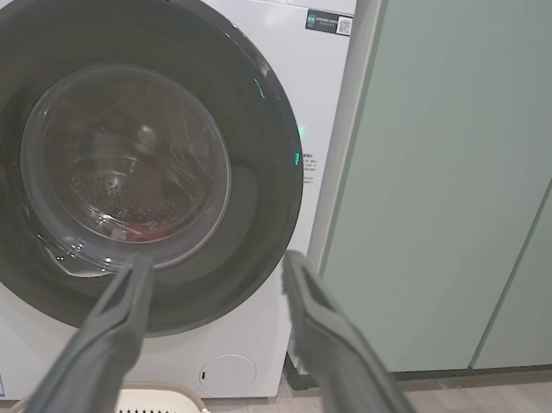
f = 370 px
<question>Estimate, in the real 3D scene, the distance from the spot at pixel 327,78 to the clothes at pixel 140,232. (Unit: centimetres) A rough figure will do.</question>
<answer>38 centimetres.</answer>
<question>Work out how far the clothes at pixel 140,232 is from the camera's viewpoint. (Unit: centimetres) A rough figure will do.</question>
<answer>59 centimetres.</answer>
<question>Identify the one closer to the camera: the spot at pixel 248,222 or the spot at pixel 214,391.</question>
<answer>The spot at pixel 248,222.</answer>
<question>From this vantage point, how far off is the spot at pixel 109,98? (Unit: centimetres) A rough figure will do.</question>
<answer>51 centimetres.</answer>
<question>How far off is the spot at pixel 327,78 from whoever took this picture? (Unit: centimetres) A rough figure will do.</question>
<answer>55 centimetres.</answer>
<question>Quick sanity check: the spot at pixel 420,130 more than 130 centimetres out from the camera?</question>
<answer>No.</answer>
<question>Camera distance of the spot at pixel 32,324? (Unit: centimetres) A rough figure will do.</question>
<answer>58 centimetres.</answer>
